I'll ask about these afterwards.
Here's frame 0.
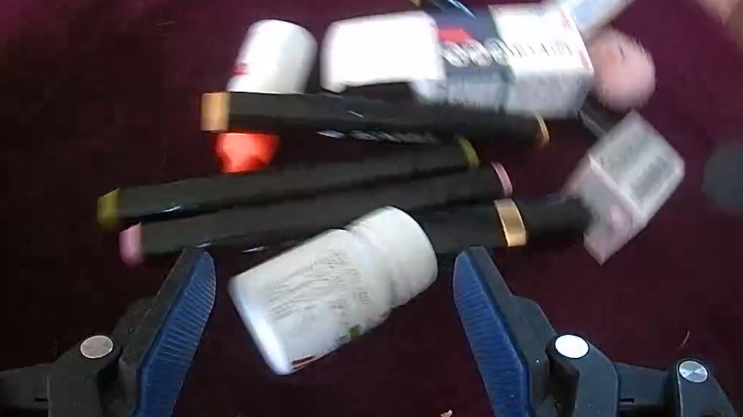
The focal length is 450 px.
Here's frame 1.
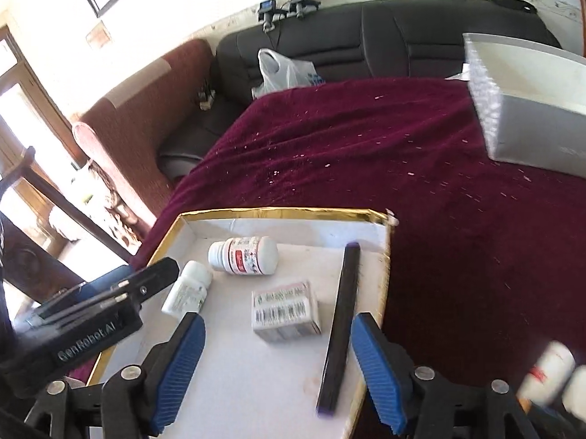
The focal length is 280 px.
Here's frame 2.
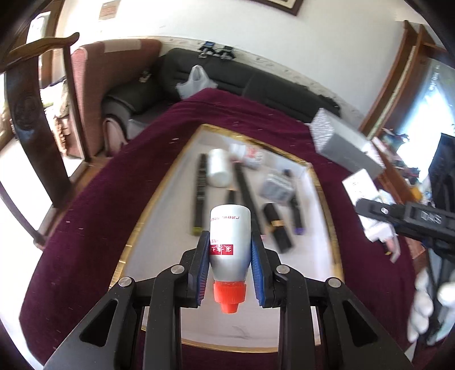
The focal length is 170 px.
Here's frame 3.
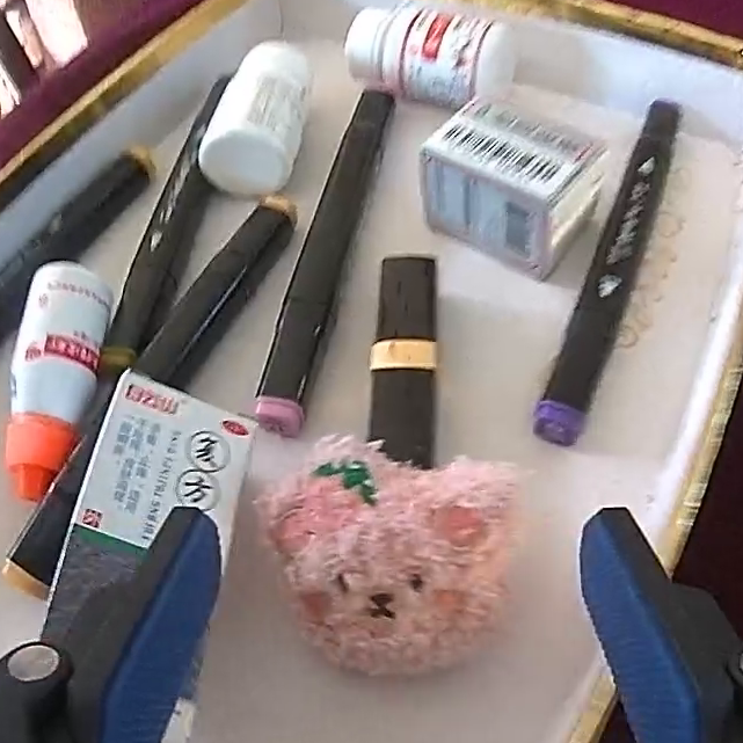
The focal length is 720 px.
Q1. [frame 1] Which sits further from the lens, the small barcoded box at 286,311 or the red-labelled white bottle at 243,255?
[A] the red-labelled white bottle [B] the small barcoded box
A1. [A] the red-labelled white bottle

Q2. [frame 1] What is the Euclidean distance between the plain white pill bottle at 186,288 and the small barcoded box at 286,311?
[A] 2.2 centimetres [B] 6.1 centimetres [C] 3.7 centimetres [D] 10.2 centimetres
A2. [D] 10.2 centimetres

